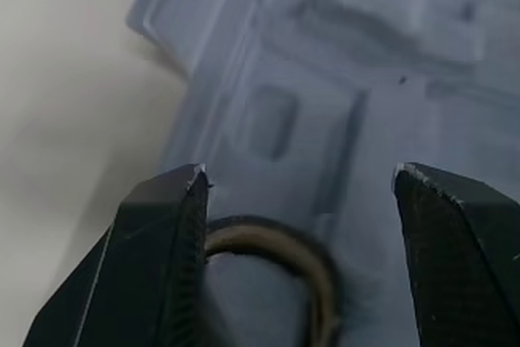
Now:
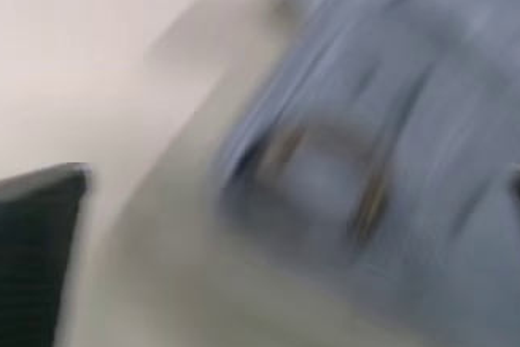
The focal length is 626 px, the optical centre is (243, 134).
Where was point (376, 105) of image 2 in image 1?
[305, 169]
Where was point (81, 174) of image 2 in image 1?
on the gripper
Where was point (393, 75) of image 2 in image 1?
[321, 116]
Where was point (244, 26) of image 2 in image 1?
[120, 88]
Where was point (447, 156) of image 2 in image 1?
hidden
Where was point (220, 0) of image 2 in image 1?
[84, 59]
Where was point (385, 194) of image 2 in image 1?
[338, 304]
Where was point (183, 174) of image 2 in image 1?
hidden
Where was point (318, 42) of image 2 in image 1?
[214, 98]
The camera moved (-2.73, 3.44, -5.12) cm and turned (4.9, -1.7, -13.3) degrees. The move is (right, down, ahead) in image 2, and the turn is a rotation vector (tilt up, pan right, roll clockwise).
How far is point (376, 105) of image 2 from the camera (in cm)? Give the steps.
Match in image 1: (305, 169)
Lens distortion: small
Without the rotation = (305, 169) rotated by (-4.9, 1.7, 13.3) degrees = (308, 239)
Parallax in y = 239 - 105 = 134 px
Pixels from centre = 239 - 134 = 105 px
Depth = (focal length * move down - pixels from centre * move ahead) / parallax = (626 * 3.44 - 105 * (-5.12)) / 134 = (2153.44 - (-537.6)) / 134 = 2691.04 / 134 = 20.1 cm
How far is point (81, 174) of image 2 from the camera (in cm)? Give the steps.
Match in image 1: it moves with the camera, so can't triangulate
Estimated depth: about 10.0 cm
